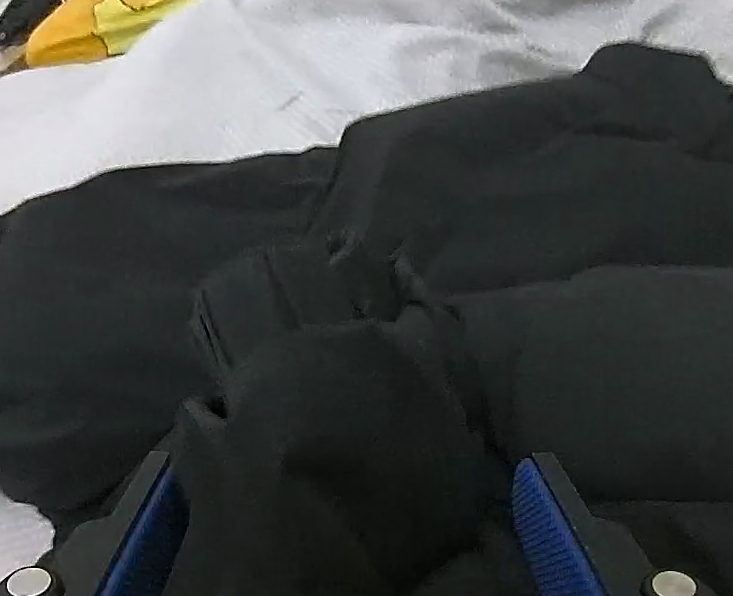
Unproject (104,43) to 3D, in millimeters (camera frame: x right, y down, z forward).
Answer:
(-359, -353, 739)

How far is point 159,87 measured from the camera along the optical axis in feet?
1.46

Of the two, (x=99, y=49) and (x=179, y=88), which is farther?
(x=99, y=49)

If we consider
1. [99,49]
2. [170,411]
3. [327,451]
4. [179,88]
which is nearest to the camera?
[327,451]

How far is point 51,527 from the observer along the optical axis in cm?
24.6

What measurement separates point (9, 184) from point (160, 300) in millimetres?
356

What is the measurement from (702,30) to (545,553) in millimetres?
419

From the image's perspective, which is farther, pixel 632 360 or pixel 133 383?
pixel 133 383

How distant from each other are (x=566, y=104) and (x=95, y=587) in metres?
0.29

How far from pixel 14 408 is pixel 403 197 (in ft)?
0.64

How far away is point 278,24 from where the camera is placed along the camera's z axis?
1.473 feet

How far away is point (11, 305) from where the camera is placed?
0.26 meters

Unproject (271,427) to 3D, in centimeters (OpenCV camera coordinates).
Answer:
(-2.0, 2.8, 12.8)

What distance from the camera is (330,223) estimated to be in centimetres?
27.8

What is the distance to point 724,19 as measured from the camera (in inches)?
14.12

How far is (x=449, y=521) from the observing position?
0.448 ft

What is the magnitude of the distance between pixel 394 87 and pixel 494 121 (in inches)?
4.59

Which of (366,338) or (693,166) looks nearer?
(366,338)

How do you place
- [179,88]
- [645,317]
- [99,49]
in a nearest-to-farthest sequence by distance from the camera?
[645,317] < [179,88] < [99,49]

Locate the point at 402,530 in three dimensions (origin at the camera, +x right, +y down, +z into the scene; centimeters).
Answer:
(0.9, 5.3, 13.3)

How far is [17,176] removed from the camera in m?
0.50

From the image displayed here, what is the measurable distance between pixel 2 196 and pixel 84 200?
0.874ft

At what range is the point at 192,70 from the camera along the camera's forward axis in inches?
17.61
